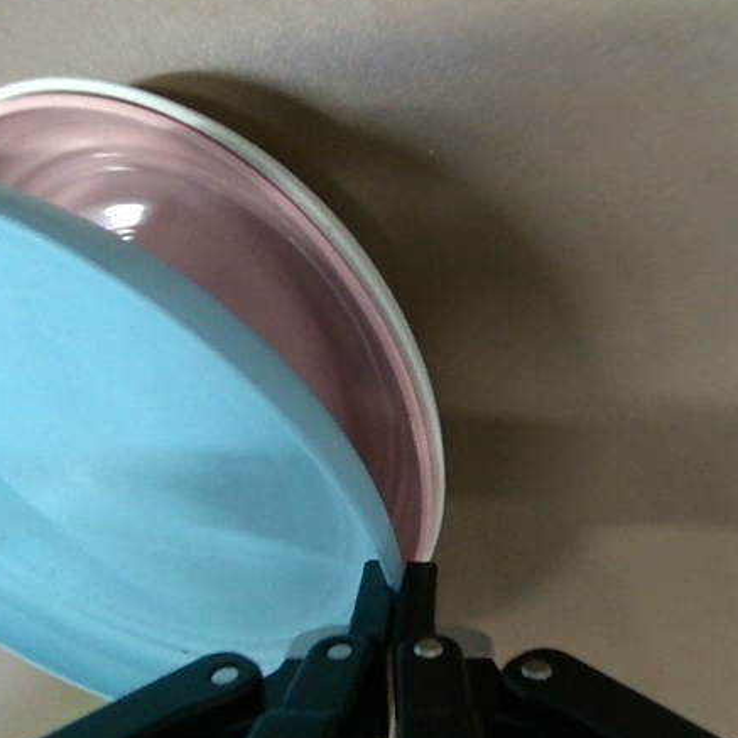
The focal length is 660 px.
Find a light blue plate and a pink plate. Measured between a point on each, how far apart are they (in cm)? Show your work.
Light blue plate: at (134, 500), depth ≈ 18.6 cm
Pink plate: at (134, 162), depth ≈ 16.7 cm
Offset across the image ≈ 9.2 cm
Depth offset = 18.6 - 16.7 = 1.9 cm
Straight-line distance = sqrt(offset across the image^2 + depth offset^2) = sqrt(9.2^2 + 1.9^2) = 9.4 cm
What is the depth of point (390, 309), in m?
0.157
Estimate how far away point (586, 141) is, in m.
0.148
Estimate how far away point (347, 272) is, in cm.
15.6
